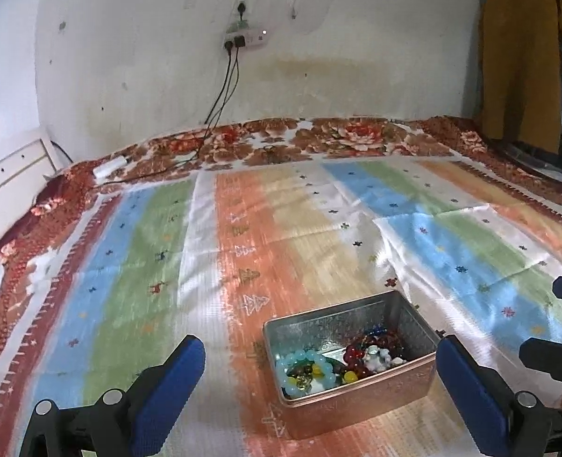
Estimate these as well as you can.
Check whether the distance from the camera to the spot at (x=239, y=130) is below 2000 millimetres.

Yes

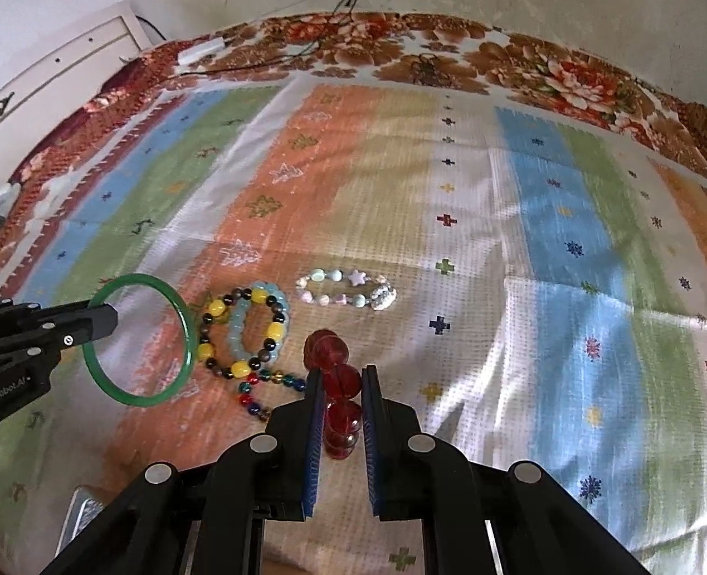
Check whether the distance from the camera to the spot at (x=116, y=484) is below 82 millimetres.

No

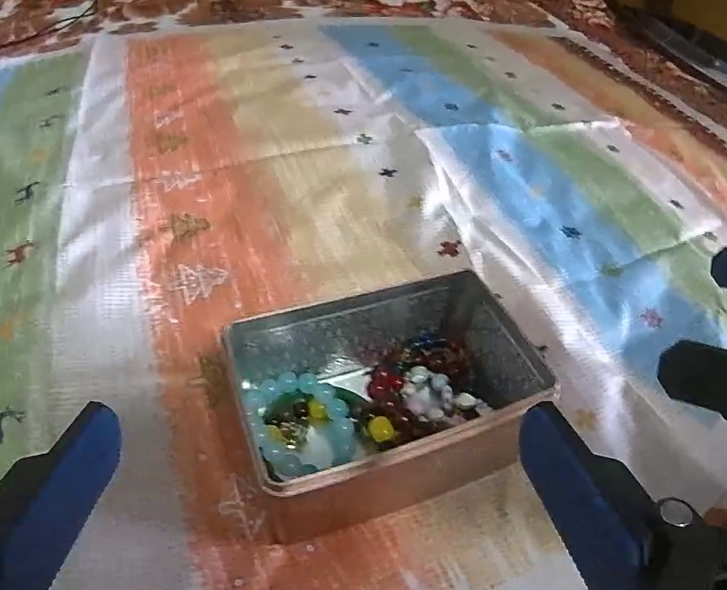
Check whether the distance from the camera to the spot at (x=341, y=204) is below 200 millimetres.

No

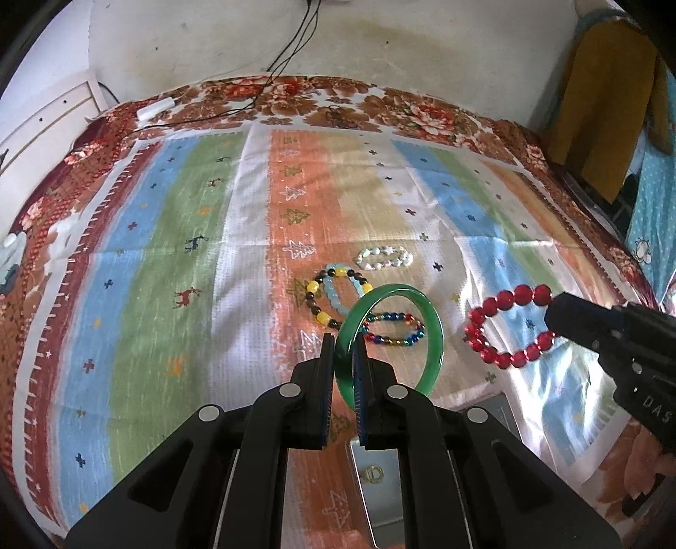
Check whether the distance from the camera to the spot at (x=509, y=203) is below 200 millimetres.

No

